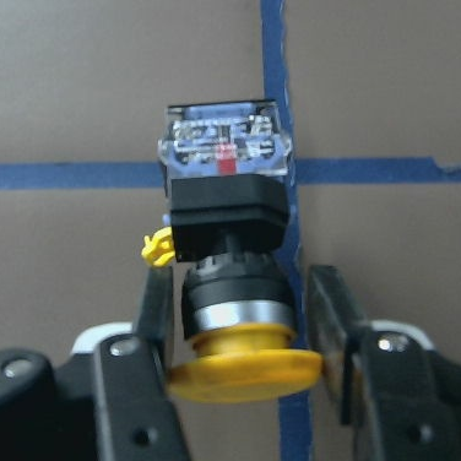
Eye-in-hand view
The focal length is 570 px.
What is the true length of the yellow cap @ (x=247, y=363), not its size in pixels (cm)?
3.2 centimeters

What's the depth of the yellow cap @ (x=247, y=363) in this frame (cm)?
13.0 centimeters

